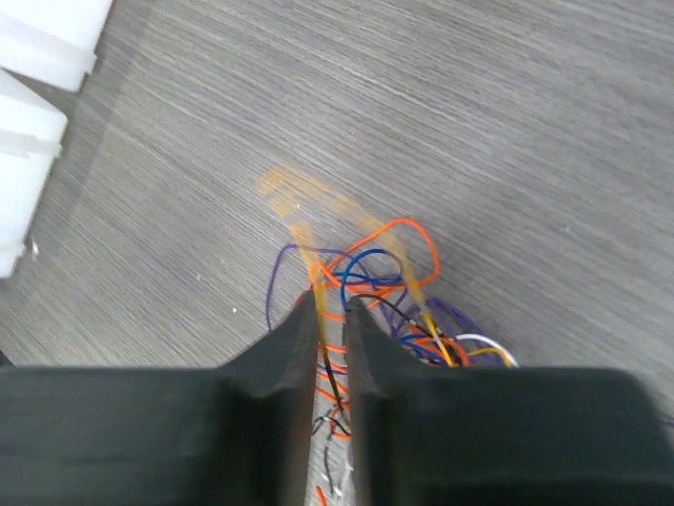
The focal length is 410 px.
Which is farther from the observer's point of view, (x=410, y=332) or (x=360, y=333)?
(x=410, y=332)

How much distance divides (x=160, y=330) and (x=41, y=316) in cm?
12.6

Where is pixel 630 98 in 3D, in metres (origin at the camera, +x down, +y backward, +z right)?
(-0.067, -0.179, 0.128)

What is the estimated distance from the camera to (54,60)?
10.83 inches

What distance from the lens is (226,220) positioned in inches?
10.20

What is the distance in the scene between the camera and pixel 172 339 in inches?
10.95

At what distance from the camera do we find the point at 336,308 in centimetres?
23.3

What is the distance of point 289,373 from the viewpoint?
0.077 meters

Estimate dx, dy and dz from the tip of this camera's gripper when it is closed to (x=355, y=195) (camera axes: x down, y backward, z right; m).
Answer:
(-0.049, -0.078, 0.012)

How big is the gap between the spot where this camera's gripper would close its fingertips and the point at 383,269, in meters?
0.078

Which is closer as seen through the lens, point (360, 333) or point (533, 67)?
point (360, 333)

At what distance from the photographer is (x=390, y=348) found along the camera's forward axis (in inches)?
3.67

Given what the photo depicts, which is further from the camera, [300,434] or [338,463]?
[338,463]

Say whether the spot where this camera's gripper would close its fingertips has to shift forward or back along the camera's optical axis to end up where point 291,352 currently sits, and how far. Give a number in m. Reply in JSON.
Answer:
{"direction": "back", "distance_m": 0.059}

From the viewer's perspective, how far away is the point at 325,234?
0.768 feet

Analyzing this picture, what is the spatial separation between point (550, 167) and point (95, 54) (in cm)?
31.5

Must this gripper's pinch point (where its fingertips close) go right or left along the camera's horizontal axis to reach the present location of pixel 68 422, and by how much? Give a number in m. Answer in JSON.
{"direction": "left", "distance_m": 0.018}

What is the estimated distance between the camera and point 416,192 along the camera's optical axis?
8.45 inches

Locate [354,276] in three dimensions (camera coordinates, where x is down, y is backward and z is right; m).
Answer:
(0.013, -0.228, 0.009)

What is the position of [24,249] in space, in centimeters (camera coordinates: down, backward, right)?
(-0.3, -33.2, -25.6)

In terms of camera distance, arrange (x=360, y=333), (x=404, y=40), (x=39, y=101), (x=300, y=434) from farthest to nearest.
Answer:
(x=39, y=101)
(x=404, y=40)
(x=360, y=333)
(x=300, y=434)

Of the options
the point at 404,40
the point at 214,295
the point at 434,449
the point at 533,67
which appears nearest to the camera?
the point at 434,449

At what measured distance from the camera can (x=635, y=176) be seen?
7.03 inches

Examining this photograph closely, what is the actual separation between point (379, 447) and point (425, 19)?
0.710ft

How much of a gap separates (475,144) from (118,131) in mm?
244

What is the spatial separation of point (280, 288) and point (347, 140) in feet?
0.307

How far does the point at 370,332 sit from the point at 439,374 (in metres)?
0.070
